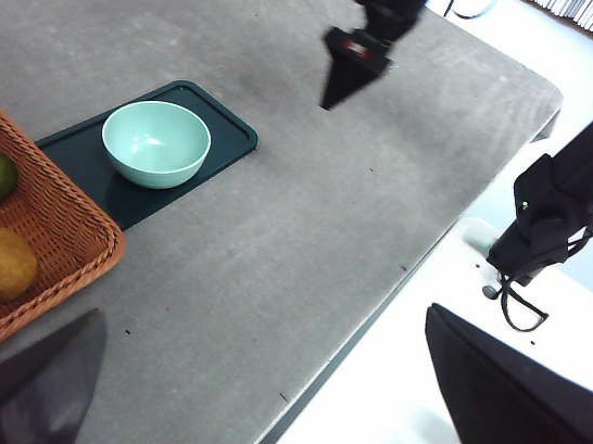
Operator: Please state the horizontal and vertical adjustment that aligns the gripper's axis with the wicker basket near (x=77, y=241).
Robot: 19.0 cm to the left, 13.8 cm down.
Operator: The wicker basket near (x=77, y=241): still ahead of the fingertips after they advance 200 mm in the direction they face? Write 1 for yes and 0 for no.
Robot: 1
